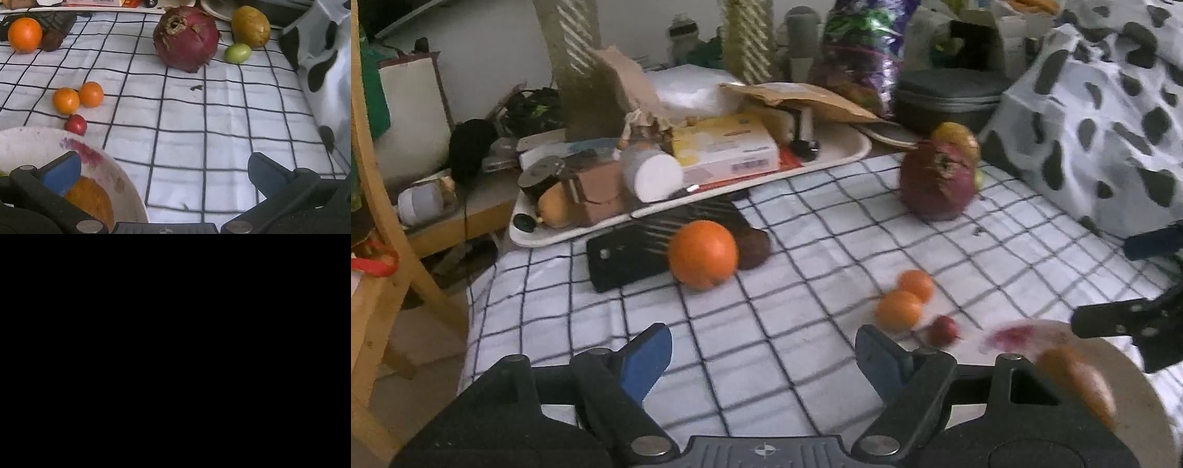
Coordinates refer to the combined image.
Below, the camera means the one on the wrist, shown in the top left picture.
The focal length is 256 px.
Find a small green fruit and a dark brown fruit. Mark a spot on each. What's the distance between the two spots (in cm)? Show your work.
Small green fruit: at (238, 53), depth ≈ 31.5 cm
Dark brown fruit: at (52, 41), depth ≈ 32.8 cm
Difference in the image plane ≈ 25.1 cm
Depth difference = 32.8 - 31.5 = 1.3 cm
Distance = √(difference in the image plane² + depth difference²) = √(25.1² + 1.3²) = 25.1 cm
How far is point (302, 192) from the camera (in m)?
0.069
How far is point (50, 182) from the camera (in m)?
0.093
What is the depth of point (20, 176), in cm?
7.7
